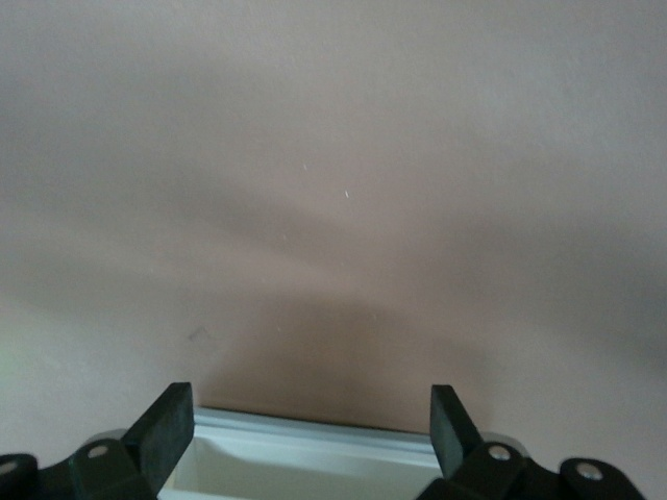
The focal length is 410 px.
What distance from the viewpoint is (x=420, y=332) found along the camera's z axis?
1.071ft

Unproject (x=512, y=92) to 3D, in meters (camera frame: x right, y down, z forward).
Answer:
(0.113, -0.104, 0.257)

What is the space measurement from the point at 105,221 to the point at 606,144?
0.37 metres

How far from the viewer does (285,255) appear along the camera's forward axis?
31.7cm

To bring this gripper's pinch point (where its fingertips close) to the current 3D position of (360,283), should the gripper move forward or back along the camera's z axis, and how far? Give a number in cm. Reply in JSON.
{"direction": "forward", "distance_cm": 15.3}

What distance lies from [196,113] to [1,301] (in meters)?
0.27

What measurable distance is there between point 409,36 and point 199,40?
13.9 cm

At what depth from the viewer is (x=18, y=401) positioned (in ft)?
1.34

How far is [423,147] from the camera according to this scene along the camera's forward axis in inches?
10.87

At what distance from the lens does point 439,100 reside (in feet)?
0.87

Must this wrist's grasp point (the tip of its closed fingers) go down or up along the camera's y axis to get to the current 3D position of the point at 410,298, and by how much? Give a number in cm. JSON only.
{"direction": "up", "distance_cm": 2.8}

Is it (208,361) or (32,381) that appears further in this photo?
(32,381)

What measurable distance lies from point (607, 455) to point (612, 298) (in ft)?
0.51

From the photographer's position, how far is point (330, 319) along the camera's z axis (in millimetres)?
332

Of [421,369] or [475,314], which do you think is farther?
[421,369]

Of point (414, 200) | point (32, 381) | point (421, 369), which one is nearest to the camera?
point (414, 200)

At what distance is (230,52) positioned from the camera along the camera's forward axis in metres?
0.27

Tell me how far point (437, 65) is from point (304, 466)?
0.34 metres

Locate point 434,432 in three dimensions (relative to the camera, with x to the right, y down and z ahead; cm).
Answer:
(3.5, 6.4, 14.5)

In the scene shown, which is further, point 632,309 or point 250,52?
point 632,309

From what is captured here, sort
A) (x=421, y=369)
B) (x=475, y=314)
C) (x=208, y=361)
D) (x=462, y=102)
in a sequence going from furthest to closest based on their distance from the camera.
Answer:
(x=208, y=361), (x=421, y=369), (x=475, y=314), (x=462, y=102)

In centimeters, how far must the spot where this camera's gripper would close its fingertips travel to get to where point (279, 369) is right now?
19.9

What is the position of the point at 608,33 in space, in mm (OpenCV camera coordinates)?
(163, -133, 241)

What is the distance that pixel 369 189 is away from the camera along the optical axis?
11.45 inches

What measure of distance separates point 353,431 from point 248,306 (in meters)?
0.15

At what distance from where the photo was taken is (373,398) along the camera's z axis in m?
0.35

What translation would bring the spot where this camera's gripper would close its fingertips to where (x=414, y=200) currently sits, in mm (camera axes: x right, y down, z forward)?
(66, -101, 125)
